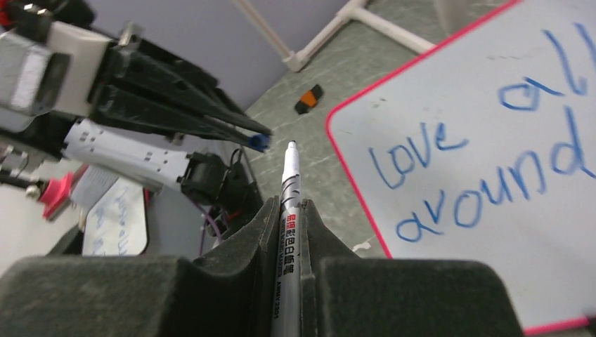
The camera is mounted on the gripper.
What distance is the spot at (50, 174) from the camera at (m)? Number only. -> 1.248
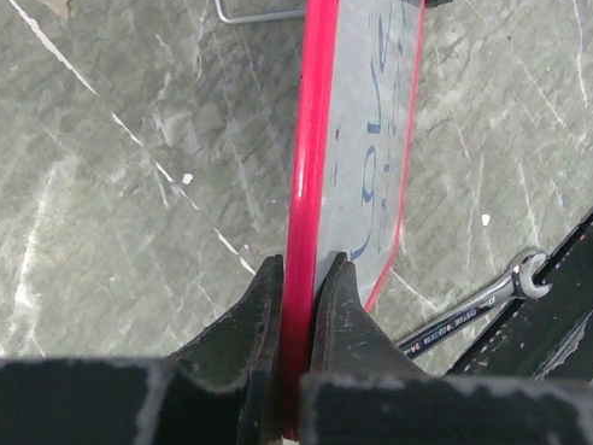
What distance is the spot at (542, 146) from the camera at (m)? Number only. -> 0.441
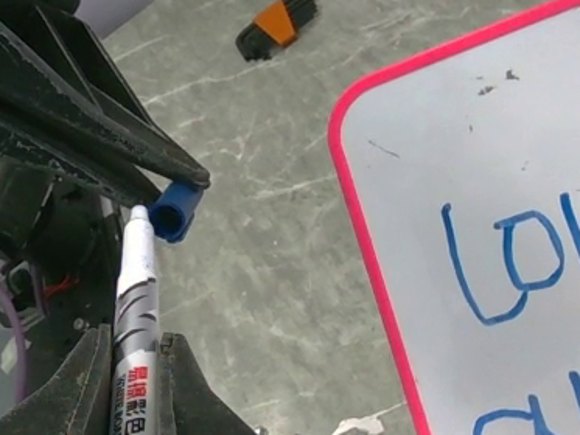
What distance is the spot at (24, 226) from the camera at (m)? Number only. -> 0.485
